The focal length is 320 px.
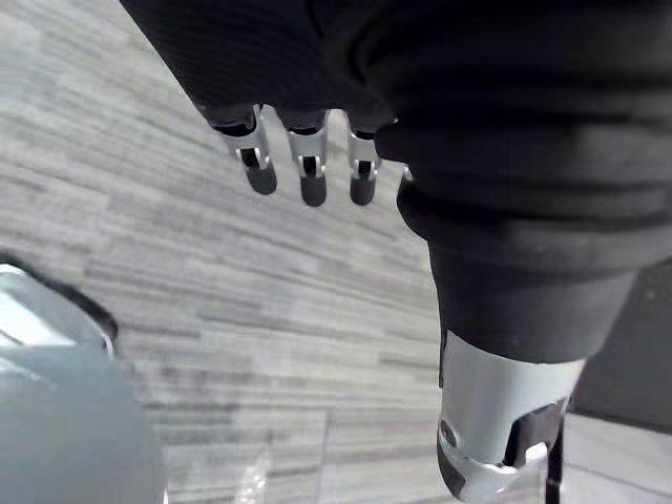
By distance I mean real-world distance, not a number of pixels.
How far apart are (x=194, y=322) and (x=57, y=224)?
25.4cm

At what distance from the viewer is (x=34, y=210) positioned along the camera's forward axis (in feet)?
1.541

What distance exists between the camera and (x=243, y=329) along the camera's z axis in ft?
2.040

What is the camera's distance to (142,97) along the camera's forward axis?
57.4cm

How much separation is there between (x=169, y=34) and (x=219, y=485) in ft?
2.257

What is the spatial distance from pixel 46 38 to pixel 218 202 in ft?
1.183

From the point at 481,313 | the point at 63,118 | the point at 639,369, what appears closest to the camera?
the point at 481,313

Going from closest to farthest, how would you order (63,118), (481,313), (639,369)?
(481,313) < (63,118) < (639,369)

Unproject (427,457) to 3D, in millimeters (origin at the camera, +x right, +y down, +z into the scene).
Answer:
(226, 526, 864)

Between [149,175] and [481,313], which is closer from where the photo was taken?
[481,313]

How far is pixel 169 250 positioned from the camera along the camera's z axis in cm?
56.4

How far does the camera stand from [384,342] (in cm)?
82.6

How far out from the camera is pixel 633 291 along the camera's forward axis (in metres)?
0.755

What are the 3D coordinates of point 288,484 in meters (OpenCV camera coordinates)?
(-0.113, 0.443, 0.638)

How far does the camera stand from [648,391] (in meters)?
0.689

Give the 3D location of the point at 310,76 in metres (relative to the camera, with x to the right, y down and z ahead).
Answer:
(-0.009, -0.050, 0.084)

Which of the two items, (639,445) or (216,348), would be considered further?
(639,445)

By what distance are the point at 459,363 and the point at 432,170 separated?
4.8 cm

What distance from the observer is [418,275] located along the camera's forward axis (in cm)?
93.3

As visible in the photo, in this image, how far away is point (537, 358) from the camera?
6.8 centimetres

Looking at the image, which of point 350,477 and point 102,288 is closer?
point 102,288

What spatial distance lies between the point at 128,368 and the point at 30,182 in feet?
1.043

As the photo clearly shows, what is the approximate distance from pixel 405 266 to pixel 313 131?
759mm
